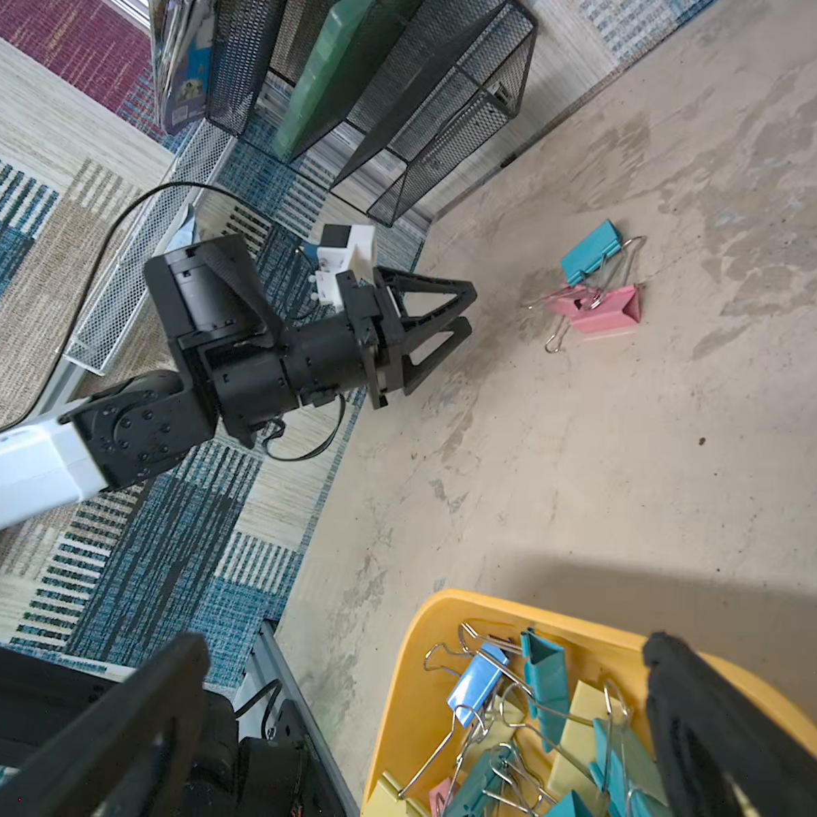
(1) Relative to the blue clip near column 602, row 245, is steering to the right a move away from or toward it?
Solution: toward
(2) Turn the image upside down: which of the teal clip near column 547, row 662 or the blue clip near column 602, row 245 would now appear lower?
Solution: the blue clip
